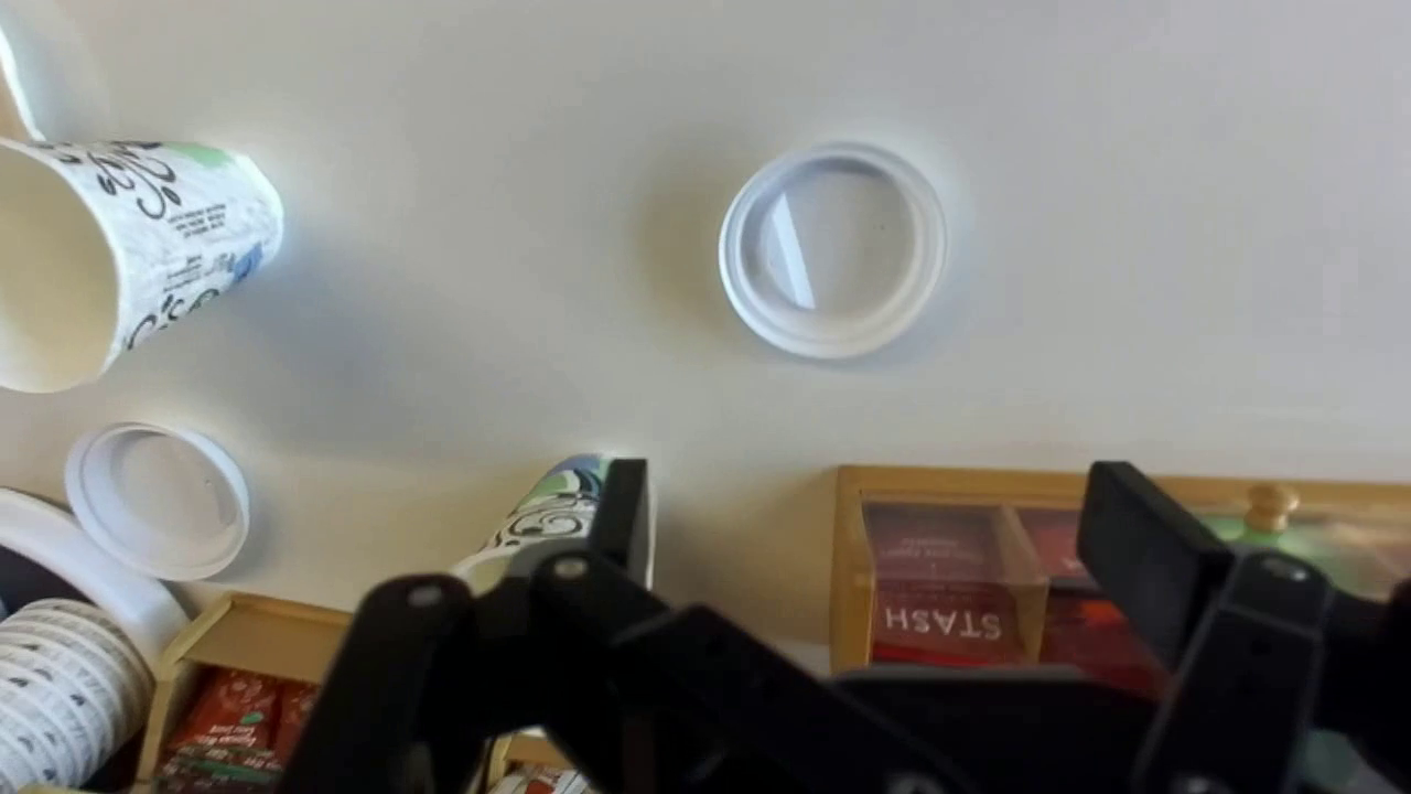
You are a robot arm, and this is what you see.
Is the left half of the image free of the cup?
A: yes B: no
B
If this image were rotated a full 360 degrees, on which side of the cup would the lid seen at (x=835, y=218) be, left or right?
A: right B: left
A
